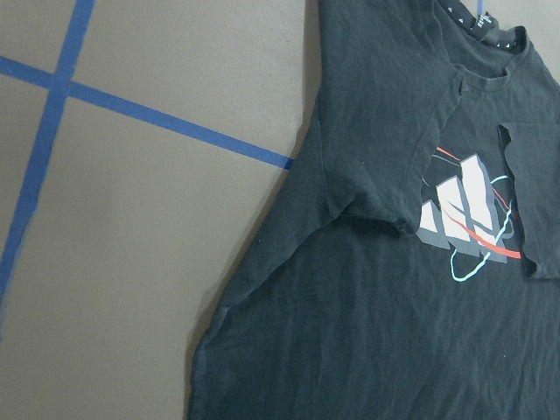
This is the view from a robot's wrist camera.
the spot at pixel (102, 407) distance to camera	23.3 cm
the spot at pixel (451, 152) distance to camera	42.6 cm
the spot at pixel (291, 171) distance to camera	31.3 cm
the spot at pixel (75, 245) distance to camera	23.5 cm
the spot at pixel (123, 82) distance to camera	25.9 cm
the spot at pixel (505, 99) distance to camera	49.2 cm
